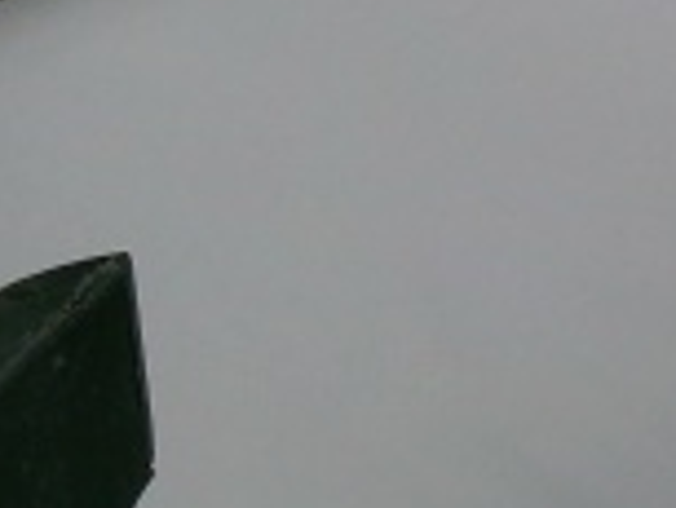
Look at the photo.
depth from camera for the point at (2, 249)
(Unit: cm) It's 33.5 cm away.
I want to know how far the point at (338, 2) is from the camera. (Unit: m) Estimated at 0.423 m.
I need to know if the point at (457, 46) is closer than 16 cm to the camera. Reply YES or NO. NO
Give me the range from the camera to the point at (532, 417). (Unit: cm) I'd say 24.9 cm.
